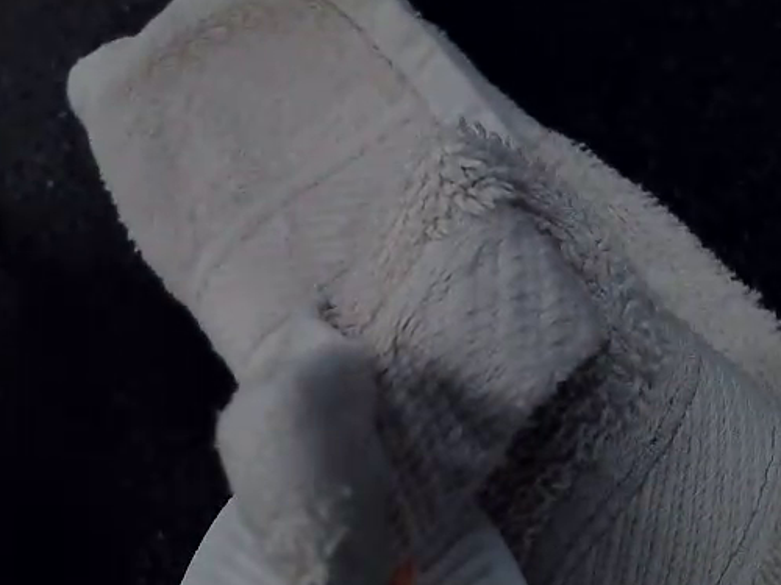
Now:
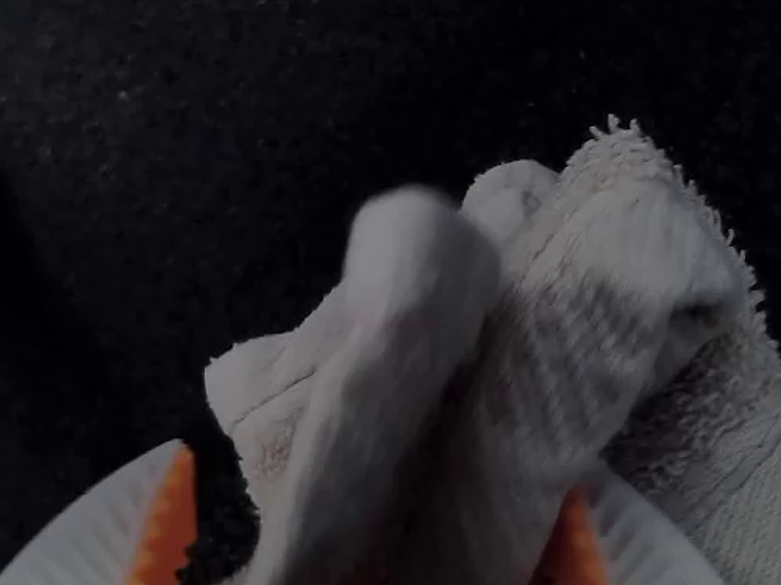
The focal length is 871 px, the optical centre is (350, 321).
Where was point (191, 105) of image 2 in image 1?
out of view
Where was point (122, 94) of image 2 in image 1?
[24, 0]
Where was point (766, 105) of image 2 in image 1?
out of view
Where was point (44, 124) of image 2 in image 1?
out of view
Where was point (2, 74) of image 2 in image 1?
out of view
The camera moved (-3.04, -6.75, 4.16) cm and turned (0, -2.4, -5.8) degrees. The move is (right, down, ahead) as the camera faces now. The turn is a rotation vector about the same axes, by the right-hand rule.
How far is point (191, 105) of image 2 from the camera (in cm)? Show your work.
Match in image 1: out of view, so can't triangulate
Depth ≈ 24.4 cm
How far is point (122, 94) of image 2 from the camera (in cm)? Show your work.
Match in image 1: (24, 0)
Lens distortion: too large to triangulate
Depth ≈ 26.5 cm
